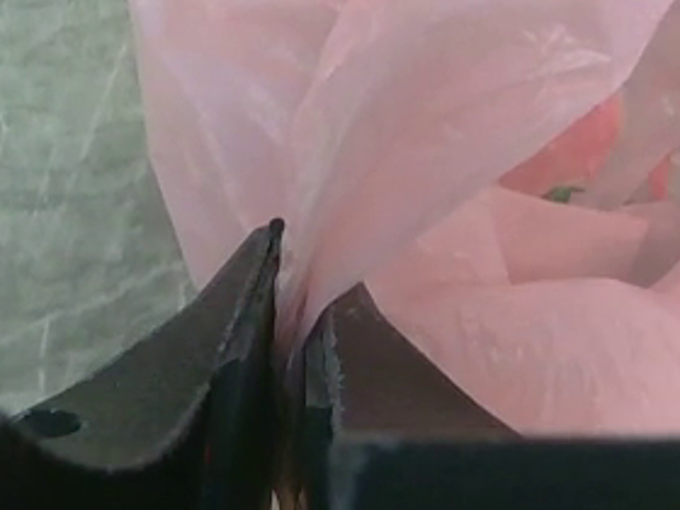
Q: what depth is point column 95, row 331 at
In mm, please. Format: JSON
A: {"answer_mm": 239}
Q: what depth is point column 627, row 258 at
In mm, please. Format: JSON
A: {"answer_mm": 254}
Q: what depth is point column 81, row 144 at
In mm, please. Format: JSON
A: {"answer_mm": 230}
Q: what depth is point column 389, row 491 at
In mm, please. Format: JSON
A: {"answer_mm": 34}
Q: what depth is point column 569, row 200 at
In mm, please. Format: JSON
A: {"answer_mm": 258}
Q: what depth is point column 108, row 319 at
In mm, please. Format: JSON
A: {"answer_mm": 239}
